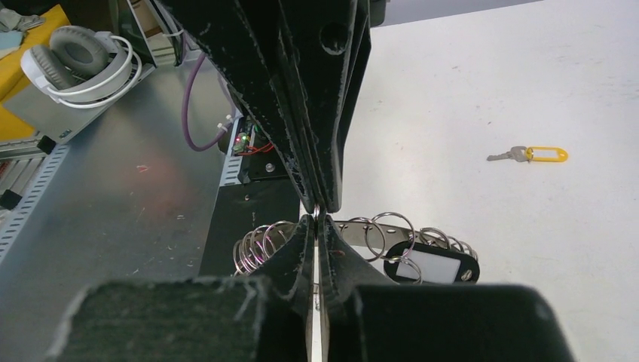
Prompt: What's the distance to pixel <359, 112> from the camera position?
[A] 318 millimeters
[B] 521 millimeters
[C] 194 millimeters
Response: B

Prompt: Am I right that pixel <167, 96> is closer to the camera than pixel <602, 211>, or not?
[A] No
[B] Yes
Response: A

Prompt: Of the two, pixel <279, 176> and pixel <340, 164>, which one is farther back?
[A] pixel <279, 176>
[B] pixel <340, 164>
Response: A

